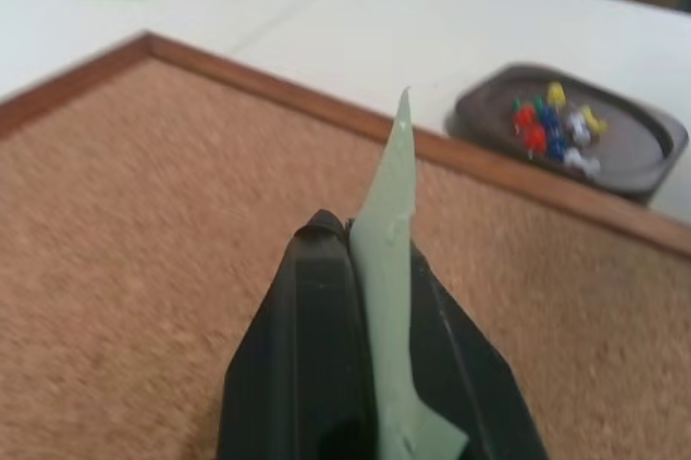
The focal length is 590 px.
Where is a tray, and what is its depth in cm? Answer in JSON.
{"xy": [646, 132], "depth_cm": 27.0}
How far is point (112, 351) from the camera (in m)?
0.147
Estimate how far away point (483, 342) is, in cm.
6.9
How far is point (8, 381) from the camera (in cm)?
13.8
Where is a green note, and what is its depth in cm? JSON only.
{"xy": [395, 184], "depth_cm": 7.8}
